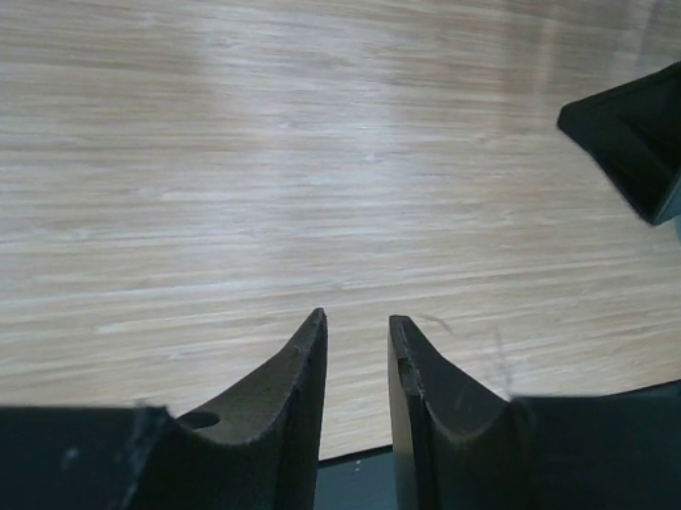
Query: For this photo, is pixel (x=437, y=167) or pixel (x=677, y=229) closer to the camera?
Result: Pixel (x=437, y=167).
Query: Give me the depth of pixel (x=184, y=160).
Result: 10 inches.
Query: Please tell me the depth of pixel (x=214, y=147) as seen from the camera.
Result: 10 inches.
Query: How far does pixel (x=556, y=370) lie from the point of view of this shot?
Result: 15 inches.
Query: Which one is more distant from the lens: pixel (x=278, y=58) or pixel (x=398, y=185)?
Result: Pixel (x=398, y=185).
